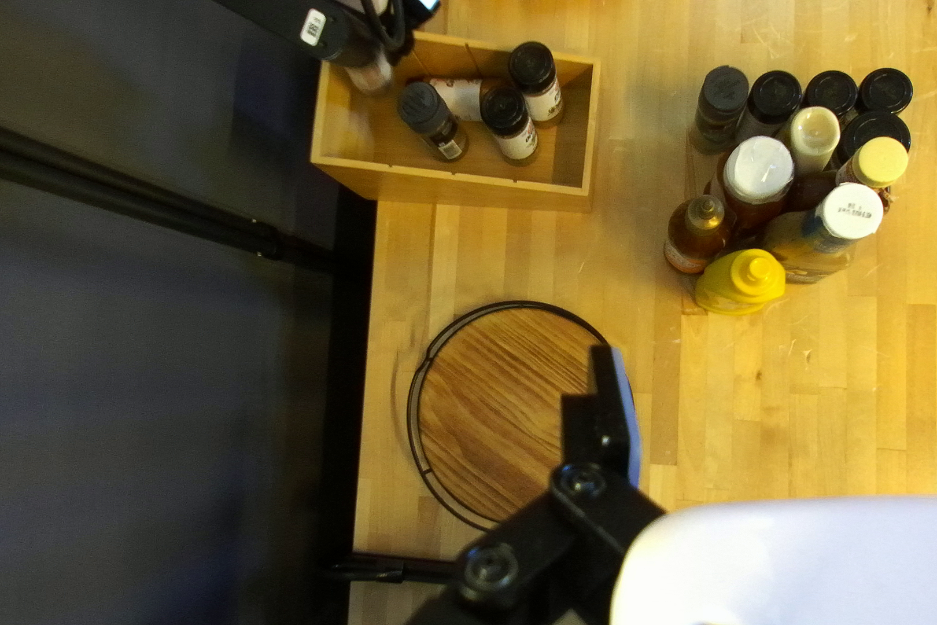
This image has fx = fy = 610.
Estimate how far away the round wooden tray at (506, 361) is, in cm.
65.3
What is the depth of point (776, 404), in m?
0.634
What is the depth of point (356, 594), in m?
0.680
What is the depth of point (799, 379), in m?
0.633
